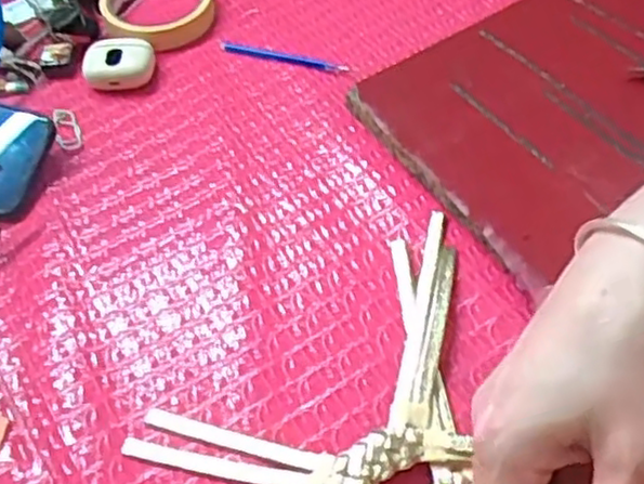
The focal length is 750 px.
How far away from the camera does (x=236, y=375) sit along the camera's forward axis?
16.79 inches

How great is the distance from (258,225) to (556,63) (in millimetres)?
241

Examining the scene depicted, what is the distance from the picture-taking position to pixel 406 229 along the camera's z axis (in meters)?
0.474

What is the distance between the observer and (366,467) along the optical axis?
1.219ft

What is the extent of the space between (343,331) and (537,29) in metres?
0.272

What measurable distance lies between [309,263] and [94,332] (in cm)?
13.5

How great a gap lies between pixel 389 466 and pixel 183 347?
14.1cm

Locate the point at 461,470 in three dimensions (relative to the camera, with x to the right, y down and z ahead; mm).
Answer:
(70, 114, 382)

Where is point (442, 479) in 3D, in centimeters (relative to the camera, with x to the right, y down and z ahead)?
(6.0, 11.9, 38.4)

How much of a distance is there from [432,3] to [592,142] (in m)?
0.193

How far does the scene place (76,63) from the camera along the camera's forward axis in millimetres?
576

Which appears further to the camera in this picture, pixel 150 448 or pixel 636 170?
pixel 636 170

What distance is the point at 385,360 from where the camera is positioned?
1.399 feet

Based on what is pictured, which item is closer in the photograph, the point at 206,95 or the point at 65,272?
the point at 65,272

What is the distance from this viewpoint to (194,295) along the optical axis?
18.14 inches

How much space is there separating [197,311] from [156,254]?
5.4cm

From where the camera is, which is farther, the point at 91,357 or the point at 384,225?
the point at 384,225

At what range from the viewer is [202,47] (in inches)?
23.25

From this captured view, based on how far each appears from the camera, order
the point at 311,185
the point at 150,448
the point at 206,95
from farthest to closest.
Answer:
the point at 206,95 → the point at 311,185 → the point at 150,448

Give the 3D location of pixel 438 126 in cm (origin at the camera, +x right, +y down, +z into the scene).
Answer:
(7.7, -7.6, 49.2)

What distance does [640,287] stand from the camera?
0.225 meters

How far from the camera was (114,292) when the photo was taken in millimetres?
467

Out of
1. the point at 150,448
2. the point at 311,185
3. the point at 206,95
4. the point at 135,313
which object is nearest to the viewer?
the point at 150,448
